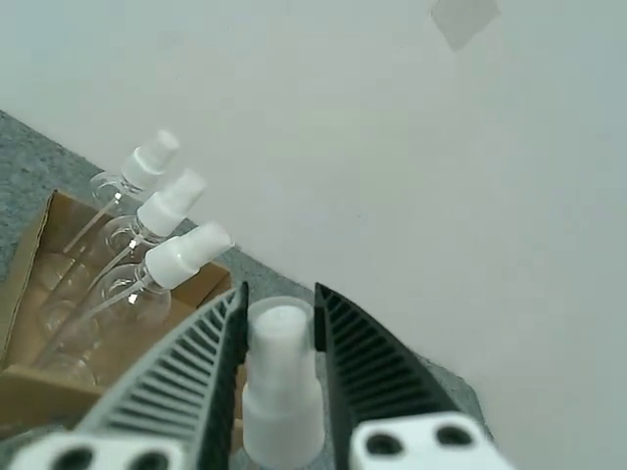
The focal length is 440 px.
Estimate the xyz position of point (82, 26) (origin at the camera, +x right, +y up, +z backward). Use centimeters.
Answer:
(-23.3, 21.5, -44.9)

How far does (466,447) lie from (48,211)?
1.240 ft

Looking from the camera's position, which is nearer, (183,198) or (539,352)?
(183,198)

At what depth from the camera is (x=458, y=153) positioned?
0.60 metres

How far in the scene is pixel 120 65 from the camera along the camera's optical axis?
18.76 inches

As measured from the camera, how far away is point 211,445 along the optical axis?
81mm

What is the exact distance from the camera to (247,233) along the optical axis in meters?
0.62

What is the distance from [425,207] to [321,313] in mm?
555

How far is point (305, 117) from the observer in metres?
0.54

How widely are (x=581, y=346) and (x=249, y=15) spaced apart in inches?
30.01

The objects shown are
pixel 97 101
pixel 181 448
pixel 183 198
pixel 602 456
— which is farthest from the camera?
pixel 602 456

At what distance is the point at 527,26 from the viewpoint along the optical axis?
0.51 meters

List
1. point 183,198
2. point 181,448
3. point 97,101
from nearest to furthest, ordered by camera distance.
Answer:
point 181,448 → point 183,198 → point 97,101

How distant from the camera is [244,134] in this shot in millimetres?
542

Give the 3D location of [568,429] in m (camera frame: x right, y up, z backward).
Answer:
(0.425, -0.316, -0.734)

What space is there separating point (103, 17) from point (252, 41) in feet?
0.49

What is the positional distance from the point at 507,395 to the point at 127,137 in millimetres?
791

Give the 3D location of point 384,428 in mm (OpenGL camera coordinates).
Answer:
(12, -32, -75)

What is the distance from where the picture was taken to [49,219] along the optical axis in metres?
0.37

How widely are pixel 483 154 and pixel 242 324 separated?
0.56m

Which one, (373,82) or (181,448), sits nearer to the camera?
(181,448)

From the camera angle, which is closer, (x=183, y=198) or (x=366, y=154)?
(x=183, y=198)

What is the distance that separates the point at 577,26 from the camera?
0.51 m
